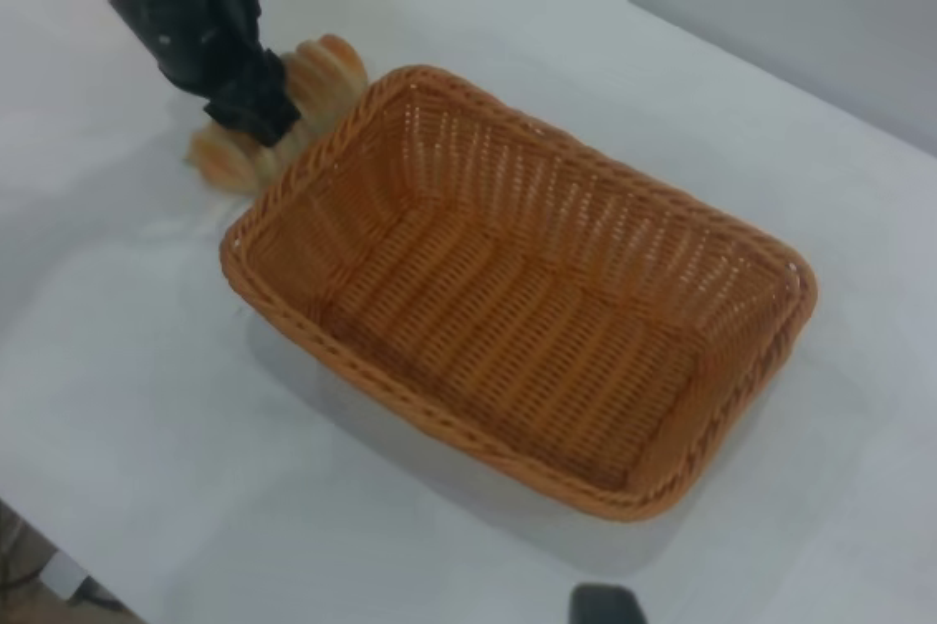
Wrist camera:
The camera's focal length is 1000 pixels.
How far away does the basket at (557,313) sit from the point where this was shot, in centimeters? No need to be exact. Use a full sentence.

In camera coordinates, the basket at (557,313) has a depth of 64cm.

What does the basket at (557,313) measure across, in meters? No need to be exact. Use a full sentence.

The basket at (557,313) measures 0.29m across.

